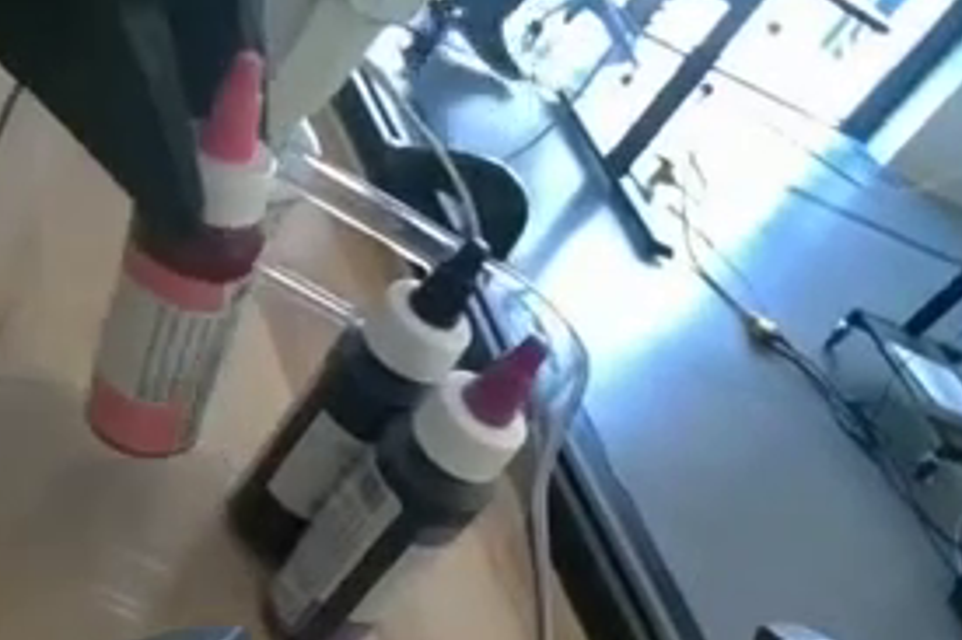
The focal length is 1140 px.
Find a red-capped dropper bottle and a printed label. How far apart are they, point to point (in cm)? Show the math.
Red-capped dropper bottle: pixel (187, 274), depth ≈ 28.9 cm
Printed label: pixel (327, 452), depth ≈ 32.8 cm
Gap across the image ≈ 5.5 cm
Depth gap = 32.8 - 28.9 = 3.9 cm
Distance = √(gap across the image² + depth gap²) = √(5.5² + 3.9²) = 6.7 cm
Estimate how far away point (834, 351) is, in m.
3.300
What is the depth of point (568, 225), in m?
2.909
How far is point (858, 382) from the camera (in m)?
3.190
